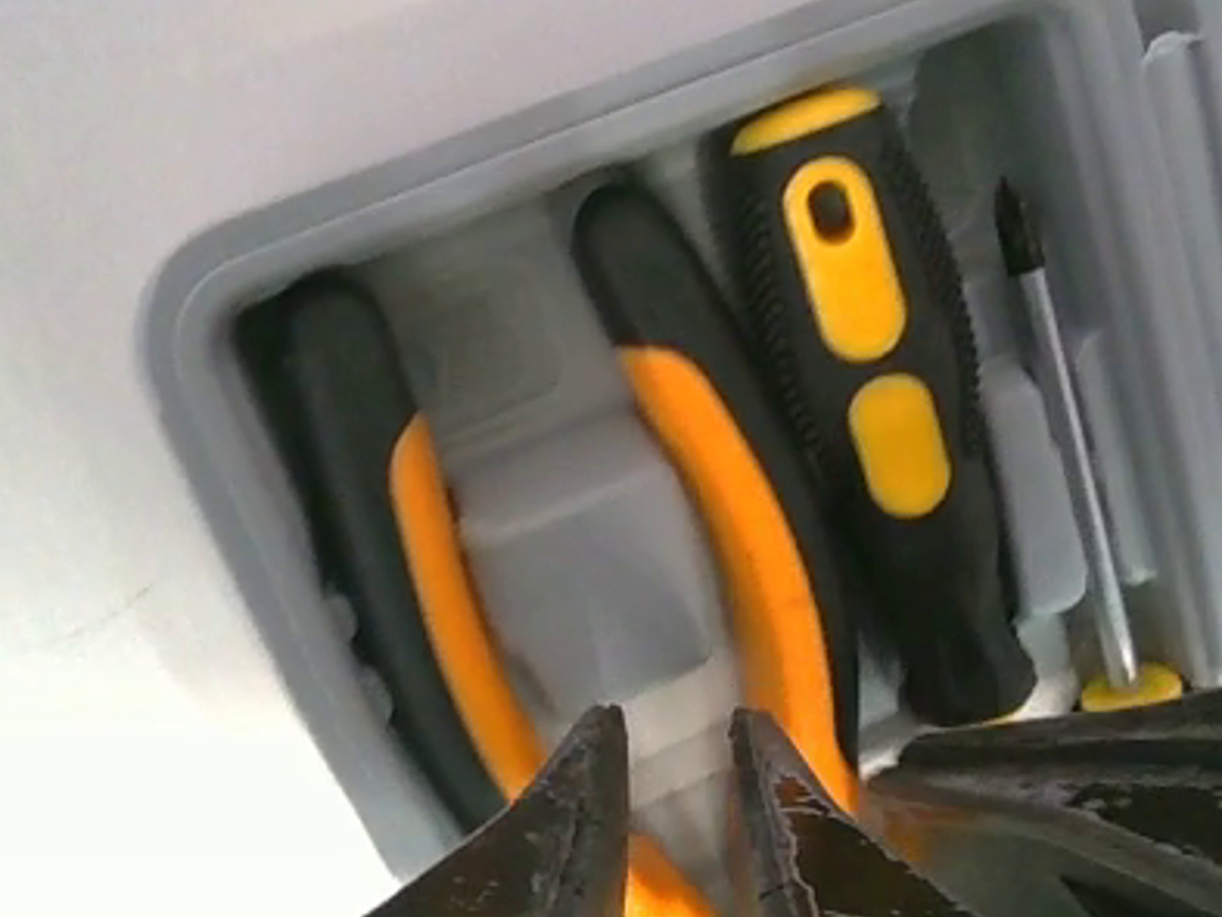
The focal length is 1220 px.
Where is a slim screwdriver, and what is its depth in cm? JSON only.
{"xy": [1071, 452], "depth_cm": 16.4}
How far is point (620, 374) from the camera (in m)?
0.158
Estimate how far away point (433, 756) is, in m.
0.146
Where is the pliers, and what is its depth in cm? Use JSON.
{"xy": [750, 508], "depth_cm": 14.7}
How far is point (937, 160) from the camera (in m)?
0.154
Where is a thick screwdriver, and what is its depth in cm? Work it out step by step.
Location: (865, 371)
Edge pixels: (800, 440), (974, 380)
Size in the image = √((974 − 800)² + (440 − 380)²) = 184 px
Real size ≈ 2.2 cm
Depth = focal length × real size / size in the image = 1220 × 2.2 / 184 = 14.6 cm
